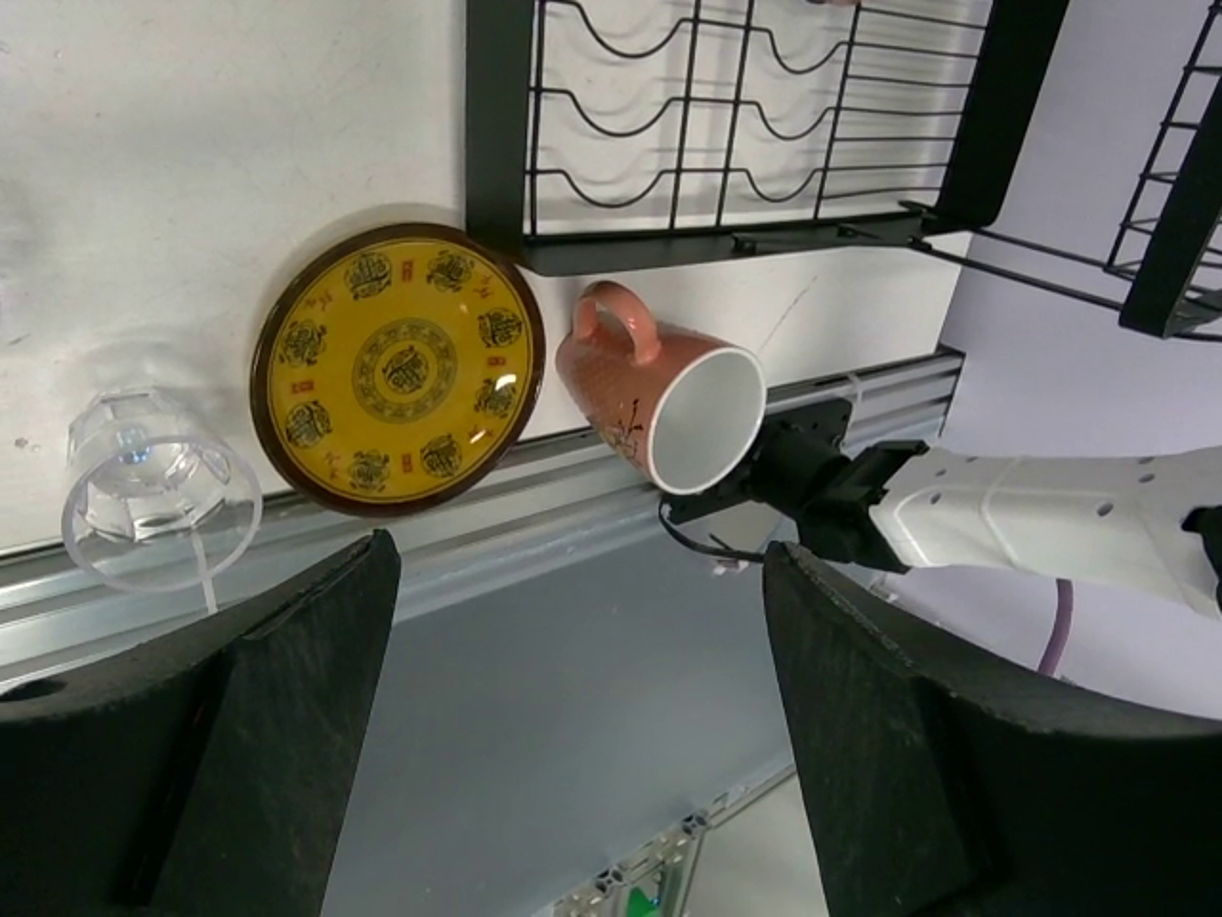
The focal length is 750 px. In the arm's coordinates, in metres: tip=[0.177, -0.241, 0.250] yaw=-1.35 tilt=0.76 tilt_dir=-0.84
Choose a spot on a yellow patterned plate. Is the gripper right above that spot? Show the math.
Yellow patterned plate: at (398, 369)
Spot straight below the gripper: (232, 272)
Gap right in the image ≈ 0.063 m
Gap up in the image ≈ -0.060 m
Image right, in the arm's axes = (cos(yaw), sin(yaw)) = (cos(-1.35), sin(-1.35)) = (0.219, -0.976)
Image up, in the arm's axes = (-sin(yaw), cos(yaw)) = (0.976, 0.219)
Move = gap right · image right + gap up · image up = 0.063 · (0.219, -0.976) + (-0.060) · (0.976, 0.219) = (-0.045, -0.075) m
Target = tip + move = (0.177, -0.241) + (-0.045, -0.075) = (0.132, -0.316) m
Distance to move = √((-0.045)² + (-0.075)²) = 0.087 m
Lined up (within 0.02 m)? 0.087 ≥ 0.02, so no
